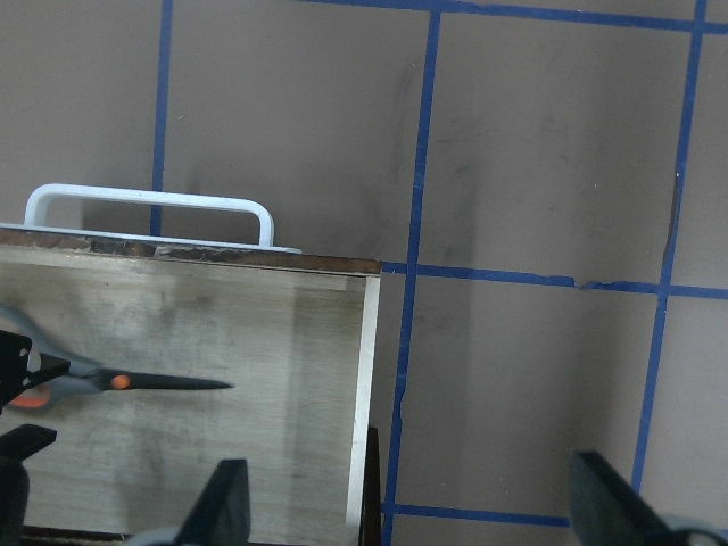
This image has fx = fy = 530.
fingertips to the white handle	0.237 metres left; 0.086 metres up; 0.206 metres forward
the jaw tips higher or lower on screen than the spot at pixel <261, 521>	higher
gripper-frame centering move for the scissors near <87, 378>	0.218 metres left; 0.041 metres down
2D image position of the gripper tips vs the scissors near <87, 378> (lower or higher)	lower
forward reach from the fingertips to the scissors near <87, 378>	0.219 metres
